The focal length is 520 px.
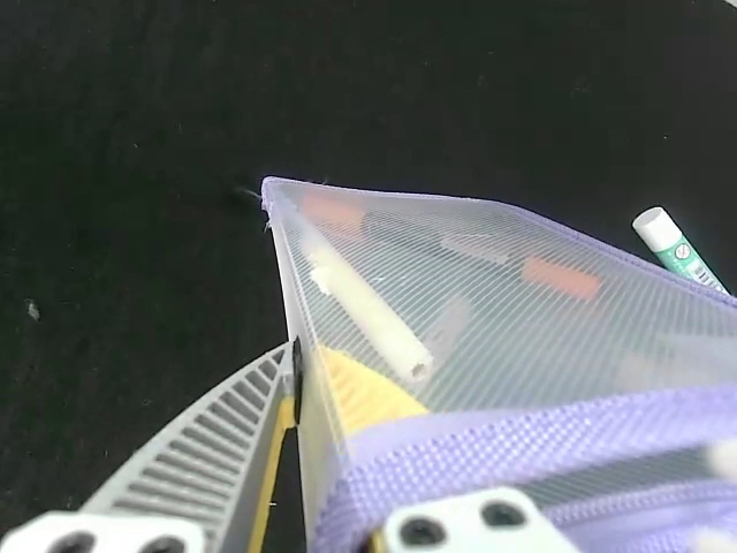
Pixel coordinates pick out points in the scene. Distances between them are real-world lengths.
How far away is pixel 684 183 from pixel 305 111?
0.961 feet

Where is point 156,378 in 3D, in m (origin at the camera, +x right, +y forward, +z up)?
(-0.124, 0.305, -0.059)

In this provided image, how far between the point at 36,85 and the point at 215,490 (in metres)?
0.323

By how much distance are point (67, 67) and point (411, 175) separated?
225mm

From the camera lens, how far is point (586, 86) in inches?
15.79

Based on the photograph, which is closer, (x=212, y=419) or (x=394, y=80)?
(x=212, y=419)

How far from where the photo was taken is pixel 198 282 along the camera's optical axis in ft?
1.042

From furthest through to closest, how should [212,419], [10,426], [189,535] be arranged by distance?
1. [10,426]
2. [212,419]
3. [189,535]

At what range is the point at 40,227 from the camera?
0.305 metres

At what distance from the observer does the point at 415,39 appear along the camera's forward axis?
1.237 feet

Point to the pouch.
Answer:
(485, 301)

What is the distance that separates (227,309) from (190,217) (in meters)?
0.062

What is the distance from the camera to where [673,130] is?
1.339 feet

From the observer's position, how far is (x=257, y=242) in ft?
1.072

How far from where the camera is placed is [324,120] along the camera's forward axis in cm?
35.3

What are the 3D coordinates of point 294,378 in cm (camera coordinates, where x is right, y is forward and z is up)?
(-1.8, 12.8, -2.5)

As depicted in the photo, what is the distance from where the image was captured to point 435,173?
36.3cm

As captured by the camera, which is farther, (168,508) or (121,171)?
(121,171)
